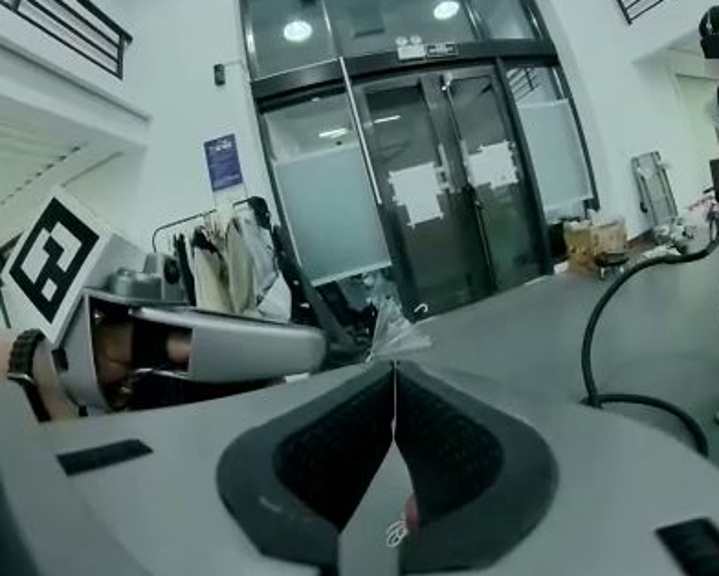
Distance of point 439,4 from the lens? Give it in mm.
2125 millimeters

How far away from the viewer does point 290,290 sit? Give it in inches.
87.0 inches

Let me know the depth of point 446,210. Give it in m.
2.612 meters

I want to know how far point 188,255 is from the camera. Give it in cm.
196.0 centimeters

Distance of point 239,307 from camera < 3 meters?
Yes

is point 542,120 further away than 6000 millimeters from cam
No

